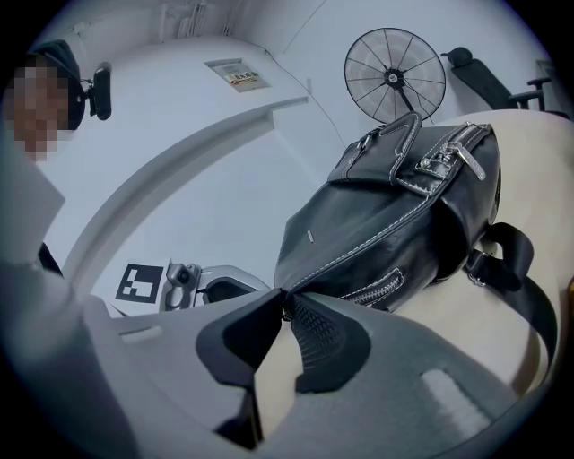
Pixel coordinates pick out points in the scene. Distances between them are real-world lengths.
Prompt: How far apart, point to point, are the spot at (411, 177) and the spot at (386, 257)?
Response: around 6.6 cm

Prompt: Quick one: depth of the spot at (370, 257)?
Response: around 9.7 cm

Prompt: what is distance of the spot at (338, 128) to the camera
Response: around 120.2 cm

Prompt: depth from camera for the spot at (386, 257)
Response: around 9.5 cm

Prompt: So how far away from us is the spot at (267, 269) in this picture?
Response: around 87.3 cm

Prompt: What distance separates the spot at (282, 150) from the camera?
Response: around 106.1 cm

